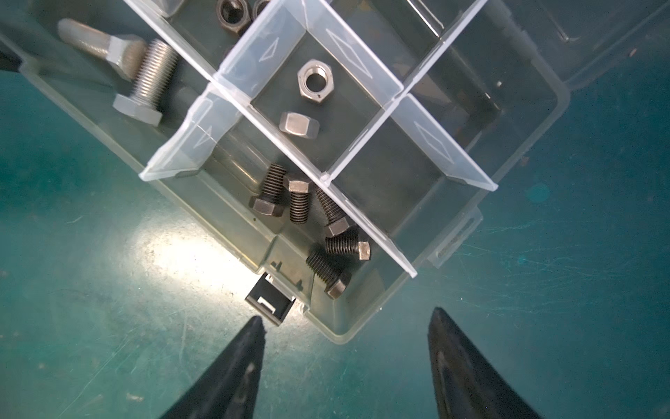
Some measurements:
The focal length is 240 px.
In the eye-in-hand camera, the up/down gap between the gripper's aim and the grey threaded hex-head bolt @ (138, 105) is 73 millimetres up.
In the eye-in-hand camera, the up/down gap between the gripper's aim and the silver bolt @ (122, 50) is 101 millimetres up.
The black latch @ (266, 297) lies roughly 60 millimetres from the fingertips.
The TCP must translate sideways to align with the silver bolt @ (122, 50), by 123 millimetres left.
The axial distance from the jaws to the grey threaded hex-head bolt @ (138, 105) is 91 millimetres.
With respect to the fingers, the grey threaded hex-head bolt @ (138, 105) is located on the left.
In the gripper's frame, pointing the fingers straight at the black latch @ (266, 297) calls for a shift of 41 millimetres left and 22 millimetres down.
